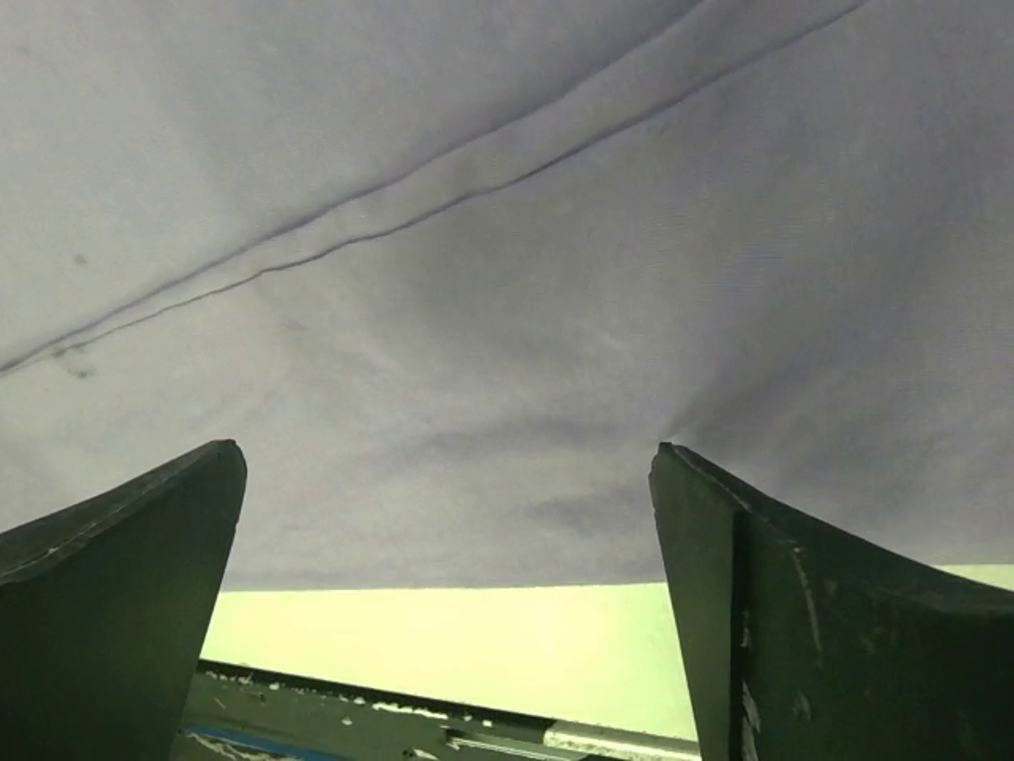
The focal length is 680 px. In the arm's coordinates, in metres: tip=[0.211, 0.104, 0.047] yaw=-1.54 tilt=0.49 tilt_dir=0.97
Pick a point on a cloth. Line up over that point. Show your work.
Cloth: at (460, 244)
Going straight down, the gripper lands at: (491, 384)
Gap right in the picture ≈ -0.007 m
Gap up in the picture ≈ 0.037 m
Picture right, in the arm's axes = (cos(yaw), sin(yaw)) = (cos(-1.54), sin(-1.54)) = (0.031, -1.000)
Picture up, in the arm's axes = (-sin(yaw), cos(yaw)) = (1.000, 0.031)
Move = gap right × picture right + gap up × picture up = -0.007 × (0.031, -1.000) + 0.037 × (1.000, 0.031) = (0.037, 0.008) m
Goal = tip + move = (0.211, 0.104) + (0.037, 0.008) = (0.248, 0.112) m
Distance to move = √(0.037² + 0.008²) = 0.038 m
Lined up before moving (within 0.02 m)? 0.038 ≥ 0.02, so no
